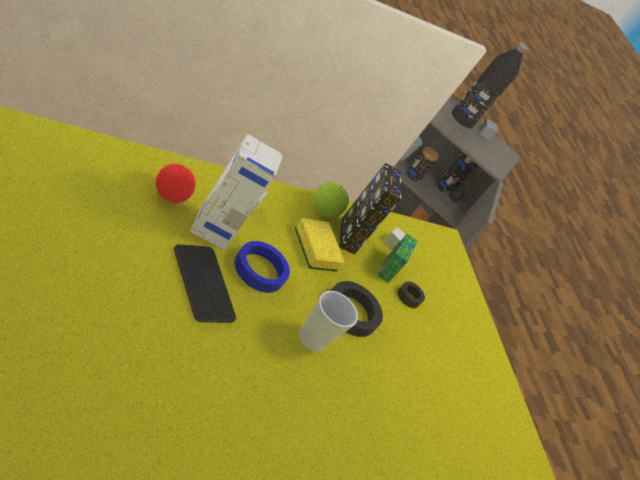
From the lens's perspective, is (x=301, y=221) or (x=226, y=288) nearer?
(x=226, y=288)

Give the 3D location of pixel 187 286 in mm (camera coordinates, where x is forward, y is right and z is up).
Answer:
(1401, -221, -78)

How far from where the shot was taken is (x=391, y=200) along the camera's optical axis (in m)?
1.607

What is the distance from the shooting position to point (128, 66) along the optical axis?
1.875m

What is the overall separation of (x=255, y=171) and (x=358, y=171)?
0.900 metres

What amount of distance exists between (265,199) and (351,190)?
679 millimetres

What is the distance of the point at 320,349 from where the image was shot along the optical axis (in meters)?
1.465

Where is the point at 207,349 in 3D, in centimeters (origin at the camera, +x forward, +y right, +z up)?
(134.5, -18.0, -17.6)

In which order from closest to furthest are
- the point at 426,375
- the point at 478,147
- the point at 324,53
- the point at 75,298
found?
1. the point at 75,298
2. the point at 426,375
3. the point at 324,53
4. the point at 478,147

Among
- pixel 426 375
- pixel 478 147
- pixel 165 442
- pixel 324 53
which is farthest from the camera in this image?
pixel 478 147

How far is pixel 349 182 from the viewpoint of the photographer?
2.297 meters

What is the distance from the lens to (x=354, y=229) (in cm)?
166.1

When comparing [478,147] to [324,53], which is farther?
[478,147]

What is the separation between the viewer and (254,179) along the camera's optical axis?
1409 millimetres

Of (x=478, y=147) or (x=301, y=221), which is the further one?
(x=478, y=147)

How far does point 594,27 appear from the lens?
22.014 feet

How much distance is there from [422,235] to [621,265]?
8.757 ft

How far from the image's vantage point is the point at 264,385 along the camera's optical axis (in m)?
1.357

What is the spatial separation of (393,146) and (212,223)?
0.864m

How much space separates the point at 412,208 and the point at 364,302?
1486 mm

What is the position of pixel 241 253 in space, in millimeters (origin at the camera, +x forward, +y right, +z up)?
(1498, -140, -24)

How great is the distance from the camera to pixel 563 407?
3.191 meters

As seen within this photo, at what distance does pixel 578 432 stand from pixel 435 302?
167.9cm
